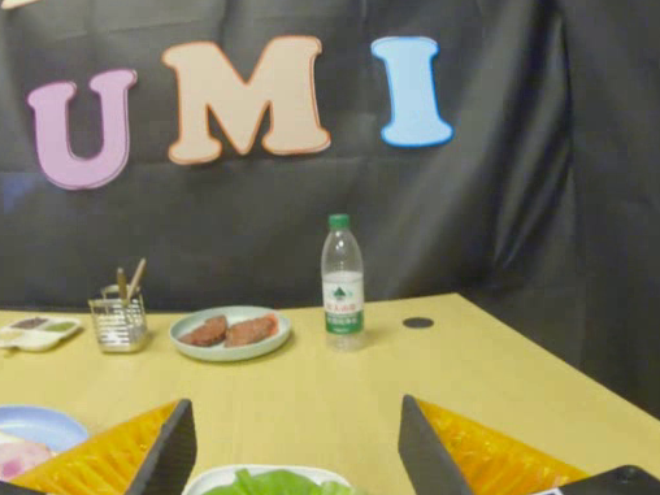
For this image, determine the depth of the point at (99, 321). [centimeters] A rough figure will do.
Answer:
67 centimeters
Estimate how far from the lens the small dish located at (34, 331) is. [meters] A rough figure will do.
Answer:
0.70 meters
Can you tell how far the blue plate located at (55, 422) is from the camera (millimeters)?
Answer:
373 millimeters
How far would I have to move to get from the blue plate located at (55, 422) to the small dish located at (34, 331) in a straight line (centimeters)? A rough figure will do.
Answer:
43 centimeters
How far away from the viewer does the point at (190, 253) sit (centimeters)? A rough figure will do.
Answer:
100 centimeters
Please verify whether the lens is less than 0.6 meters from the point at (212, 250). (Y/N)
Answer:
N
